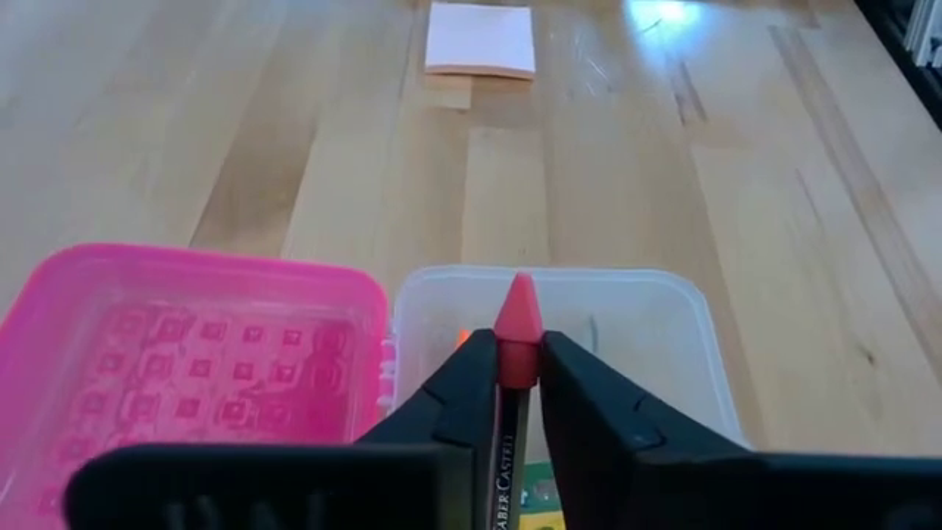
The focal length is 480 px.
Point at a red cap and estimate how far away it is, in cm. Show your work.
Pixel: (515, 312)
Edges: (518, 273), (518, 387)
Apparent span = 387 − 273 = 114 px
Actual span ≈ 2.6 cm
Depth = focal length × actual span / apparent span = 480 × 2.6 / 114 = 10.9 cm
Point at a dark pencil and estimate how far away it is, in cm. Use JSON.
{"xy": [511, 443], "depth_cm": 9.9}
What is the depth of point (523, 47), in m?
0.341
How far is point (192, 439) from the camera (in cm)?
19.2
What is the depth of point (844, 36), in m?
0.386
